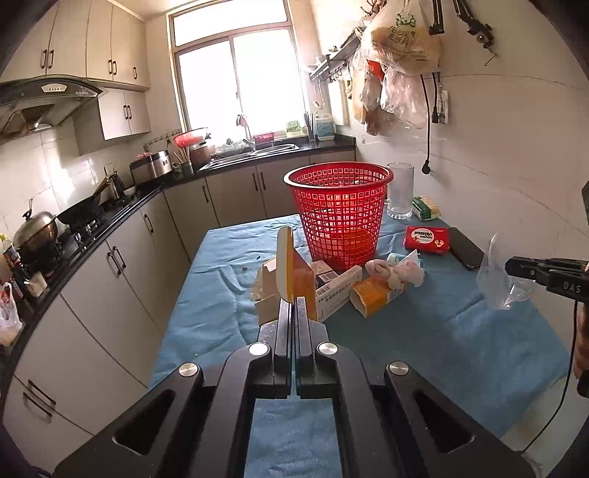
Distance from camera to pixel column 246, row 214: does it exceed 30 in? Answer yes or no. Yes.
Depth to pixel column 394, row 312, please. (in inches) Approx. 13.1 in.
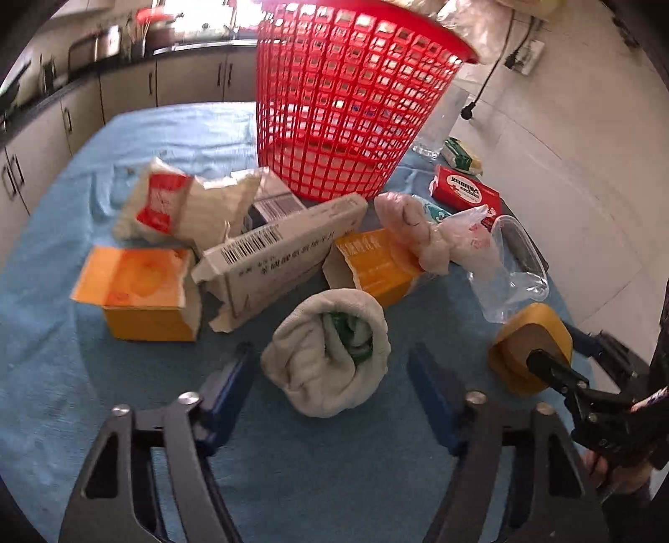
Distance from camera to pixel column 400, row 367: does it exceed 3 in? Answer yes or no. Yes.
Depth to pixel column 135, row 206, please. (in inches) Approx. 6.1 in.
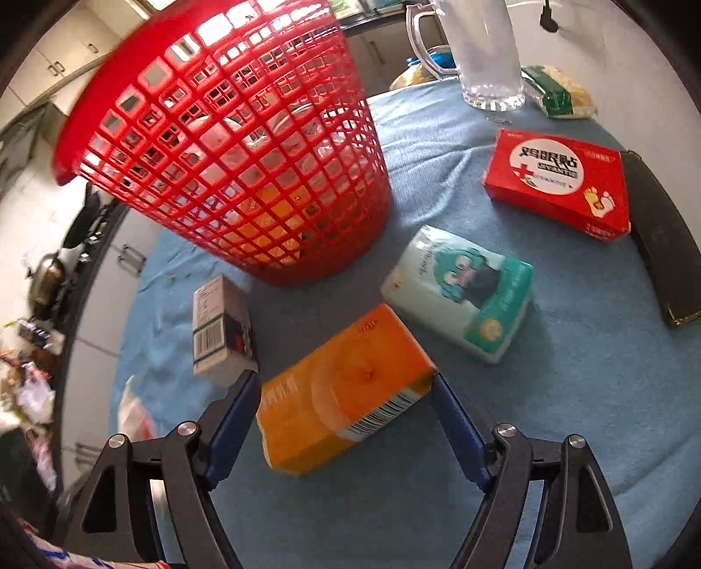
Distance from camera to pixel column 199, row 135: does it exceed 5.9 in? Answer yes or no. No.
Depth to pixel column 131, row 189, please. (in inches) Approx. 3.5 in.
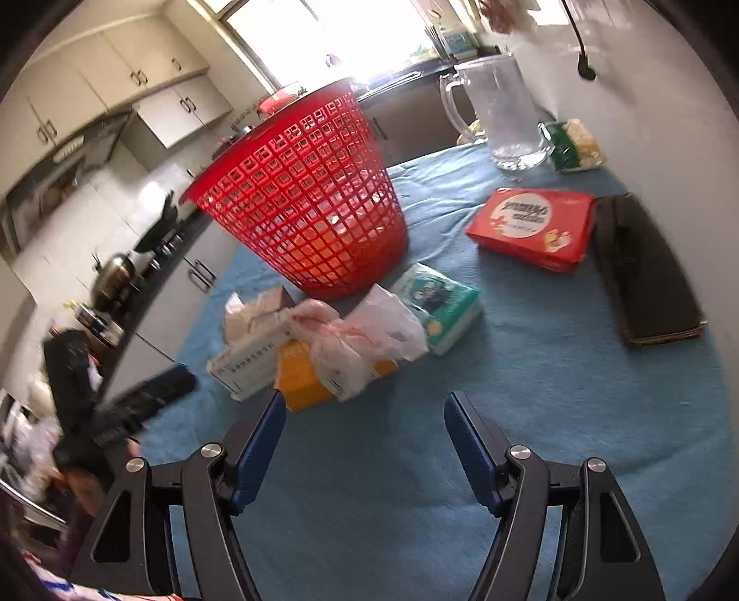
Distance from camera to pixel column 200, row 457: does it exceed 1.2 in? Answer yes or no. Yes.
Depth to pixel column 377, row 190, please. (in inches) Approx. 9.1 in.
